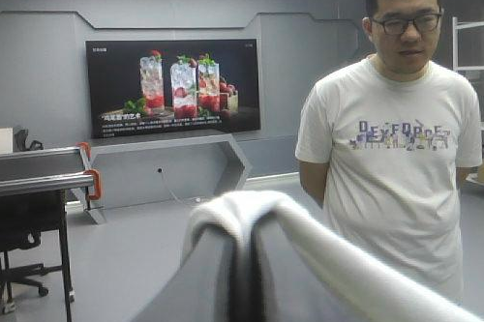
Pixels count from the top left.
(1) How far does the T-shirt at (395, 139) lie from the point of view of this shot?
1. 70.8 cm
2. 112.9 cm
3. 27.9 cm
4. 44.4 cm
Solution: 2
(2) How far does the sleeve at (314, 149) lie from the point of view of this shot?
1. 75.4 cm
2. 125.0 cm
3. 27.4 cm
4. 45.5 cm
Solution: 2
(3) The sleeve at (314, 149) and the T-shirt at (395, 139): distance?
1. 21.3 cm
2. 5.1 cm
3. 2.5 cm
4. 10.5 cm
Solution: 1
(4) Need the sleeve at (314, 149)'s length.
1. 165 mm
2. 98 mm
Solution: 1
